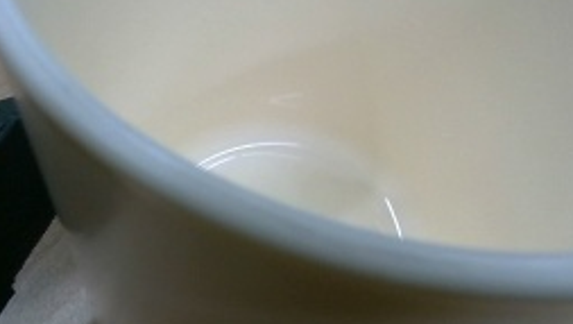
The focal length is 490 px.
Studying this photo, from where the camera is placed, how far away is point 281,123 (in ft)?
0.42

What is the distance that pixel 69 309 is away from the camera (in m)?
0.11

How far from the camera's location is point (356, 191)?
0.408 ft

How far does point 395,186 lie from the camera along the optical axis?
0.12 meters

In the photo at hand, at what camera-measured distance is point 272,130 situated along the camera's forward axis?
0.13 m
